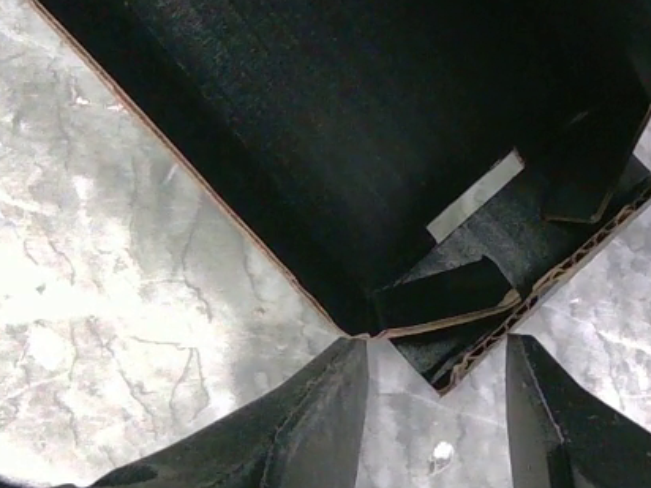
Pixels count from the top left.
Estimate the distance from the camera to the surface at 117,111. 151 mm.
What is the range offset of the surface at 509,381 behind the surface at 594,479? 65 mm.
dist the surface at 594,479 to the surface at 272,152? 106 mm.
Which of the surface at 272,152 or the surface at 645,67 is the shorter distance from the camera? The surface at 645,67.
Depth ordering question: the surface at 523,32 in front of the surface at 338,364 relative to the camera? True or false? False.
